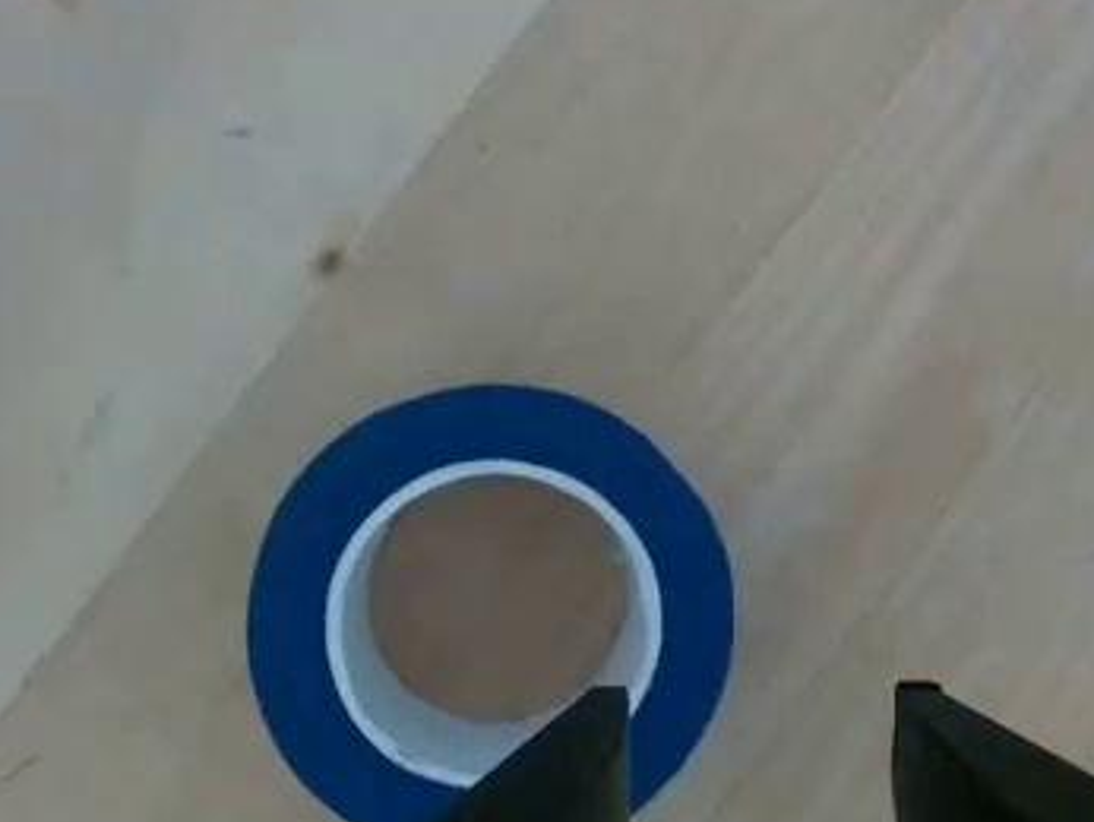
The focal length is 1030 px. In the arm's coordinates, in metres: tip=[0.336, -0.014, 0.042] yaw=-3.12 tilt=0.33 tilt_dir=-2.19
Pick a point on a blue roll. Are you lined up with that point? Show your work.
Blue roll: pixel (494, 608)
Going straight down, the gripper lands at: (703, 673)
Gap right in the picture ≈ -0.026 m
Gap up in the picture ≈ 0.006 m
Picture right, in the arm's axes = (cos(yaw), sin(yaw)) = (cos(-3.12), sin(-3.12)) = (-1.000, -0.022)
Picture up, in the arm's axes = (-sin(yaw), cos(yaw)) = (0.022, -1.000)
Move = gap right · picture right + gap up · picture up = -0.026 · (-1.000, -0.022) + 0.006 · (0.022, -1.000) = (0.026, -0.005) m
Goal = tip + move = (0.336, -0.014) + (0.026, -0.005) = (0.362, -0.019) m
Distance to move = √(0.026² + (-0.005)²) = 0.026 m
Lined up (within 0.02 m)? 0.026 ≥ 0.02, so no
